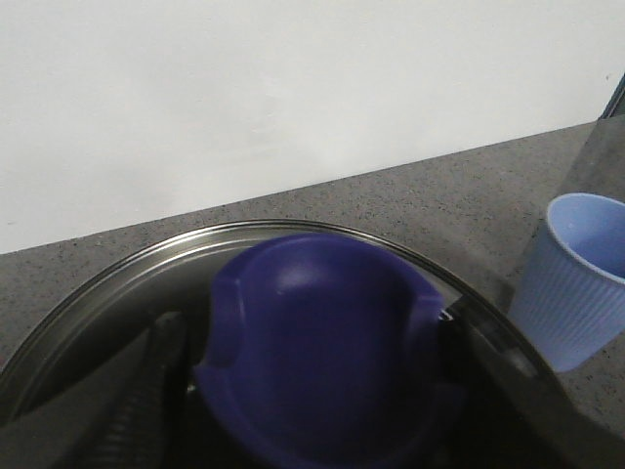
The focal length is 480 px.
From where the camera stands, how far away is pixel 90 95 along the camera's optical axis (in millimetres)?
301

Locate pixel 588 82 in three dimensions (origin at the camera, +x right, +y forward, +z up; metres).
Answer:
(0.328, 0.579, 0.158)

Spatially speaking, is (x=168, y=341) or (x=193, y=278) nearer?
(x=168, y=341)

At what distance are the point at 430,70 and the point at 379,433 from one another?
15.40 inches

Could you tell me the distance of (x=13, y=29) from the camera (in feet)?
0.855

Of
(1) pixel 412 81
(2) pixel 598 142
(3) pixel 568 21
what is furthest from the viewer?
(2) pixel 598 142

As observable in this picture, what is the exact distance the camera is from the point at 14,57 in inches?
10.57

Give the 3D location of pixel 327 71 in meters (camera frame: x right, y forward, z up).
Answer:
(0.011, 0.381, 0.113)

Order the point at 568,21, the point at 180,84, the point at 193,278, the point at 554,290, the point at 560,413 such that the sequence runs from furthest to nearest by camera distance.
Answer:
the point at 568,21
the point at 180,84
the point at 554,290
the point at 193,278
the point at 560,413

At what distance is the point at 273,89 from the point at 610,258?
0.265 meters

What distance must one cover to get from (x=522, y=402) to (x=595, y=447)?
0.52 inches

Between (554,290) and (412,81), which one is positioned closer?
(554,290)

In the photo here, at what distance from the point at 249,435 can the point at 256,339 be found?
2.4cm

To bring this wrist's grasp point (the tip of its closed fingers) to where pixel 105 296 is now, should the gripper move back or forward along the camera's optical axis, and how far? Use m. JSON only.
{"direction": "forward", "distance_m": 0.060}

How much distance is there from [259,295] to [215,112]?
26.1 centimetres

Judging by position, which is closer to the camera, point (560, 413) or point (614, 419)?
point (560, 413)

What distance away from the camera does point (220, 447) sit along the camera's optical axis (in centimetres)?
12.3

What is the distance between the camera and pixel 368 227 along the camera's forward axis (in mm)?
431

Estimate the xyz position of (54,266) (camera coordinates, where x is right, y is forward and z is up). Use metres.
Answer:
(-0.185, 0.347, -0.036)

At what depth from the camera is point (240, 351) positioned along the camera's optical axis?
4.09 inches

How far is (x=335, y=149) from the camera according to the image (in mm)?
444

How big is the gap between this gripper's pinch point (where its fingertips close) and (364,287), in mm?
21

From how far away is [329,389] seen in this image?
0.107 m

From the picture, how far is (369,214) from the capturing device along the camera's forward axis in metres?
0.443

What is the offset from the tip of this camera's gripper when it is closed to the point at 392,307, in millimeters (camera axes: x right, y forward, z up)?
(20, 2, 10)

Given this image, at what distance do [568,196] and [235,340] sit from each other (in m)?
0.285

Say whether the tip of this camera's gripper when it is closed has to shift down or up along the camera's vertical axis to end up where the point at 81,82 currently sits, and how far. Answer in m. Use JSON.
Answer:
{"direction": "up", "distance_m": 0.113}
